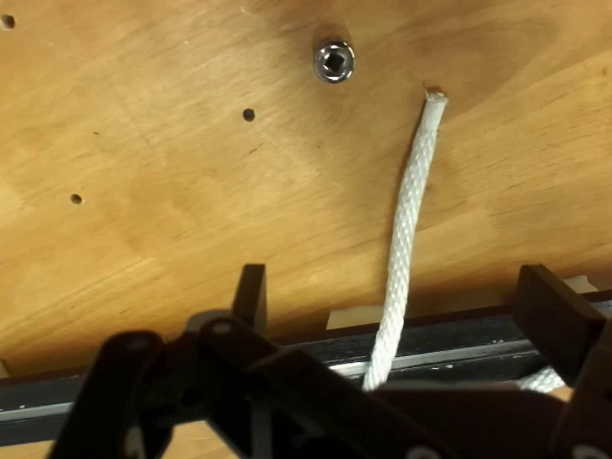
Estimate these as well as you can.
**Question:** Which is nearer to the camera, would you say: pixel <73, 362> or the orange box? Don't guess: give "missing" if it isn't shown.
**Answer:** missing

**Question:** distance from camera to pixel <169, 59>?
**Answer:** 33.8cm

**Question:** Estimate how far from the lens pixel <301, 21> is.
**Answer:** 32.6cm

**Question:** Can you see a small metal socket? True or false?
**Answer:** True

